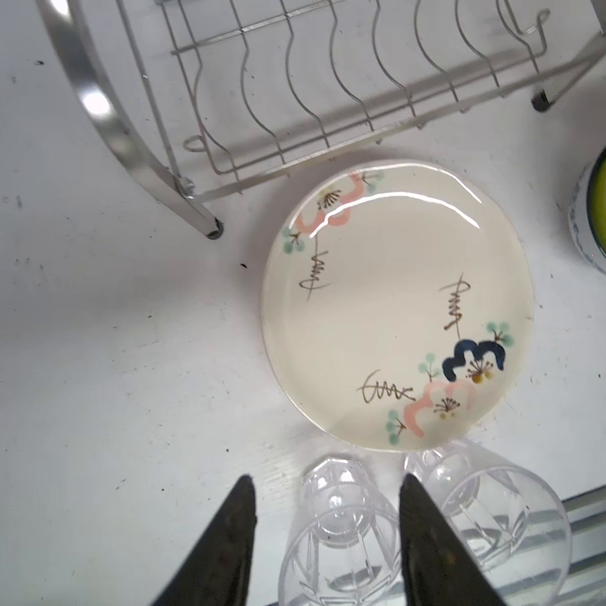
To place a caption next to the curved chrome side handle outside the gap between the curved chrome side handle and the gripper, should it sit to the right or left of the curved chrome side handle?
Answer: left
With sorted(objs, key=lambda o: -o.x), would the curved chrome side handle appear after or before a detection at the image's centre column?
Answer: after
